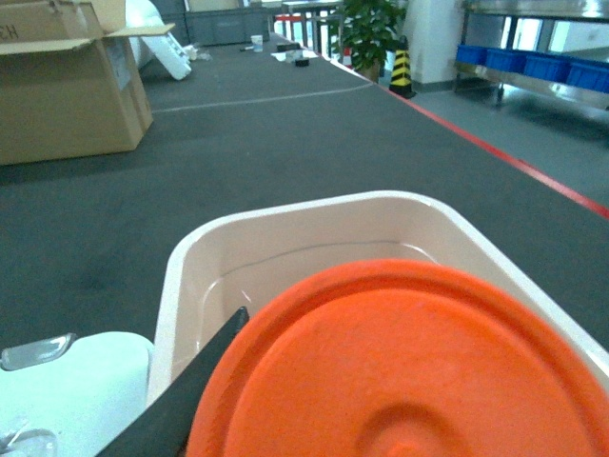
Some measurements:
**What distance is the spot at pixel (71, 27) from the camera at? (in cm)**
81 centimetres

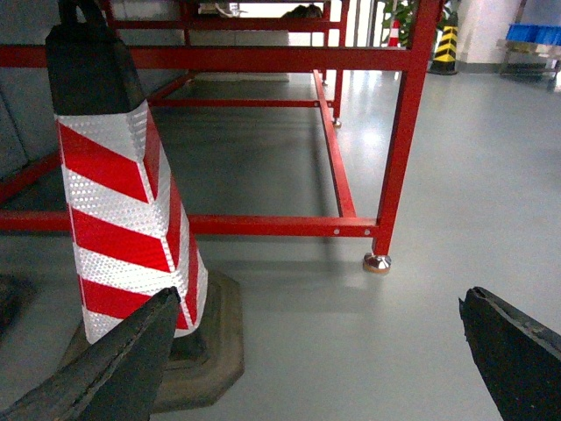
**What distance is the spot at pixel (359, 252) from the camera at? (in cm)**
106 centimetres

